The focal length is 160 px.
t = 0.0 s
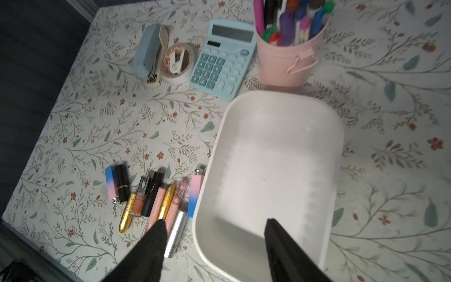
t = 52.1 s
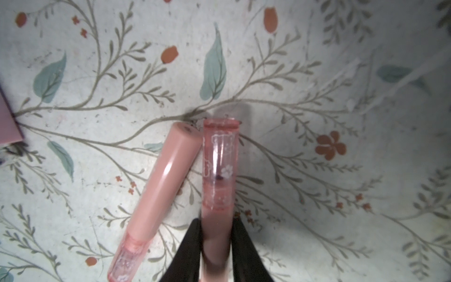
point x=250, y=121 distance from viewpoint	8.2 centimeters
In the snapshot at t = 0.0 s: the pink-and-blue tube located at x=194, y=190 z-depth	29.1 centimeters
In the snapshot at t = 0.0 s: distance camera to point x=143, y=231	31.8 centimeters
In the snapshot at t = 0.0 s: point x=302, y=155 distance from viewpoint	26.4 centimeters
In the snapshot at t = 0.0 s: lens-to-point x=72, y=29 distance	56.7 centimeters
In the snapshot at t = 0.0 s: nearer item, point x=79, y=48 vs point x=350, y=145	point x=350, y=145
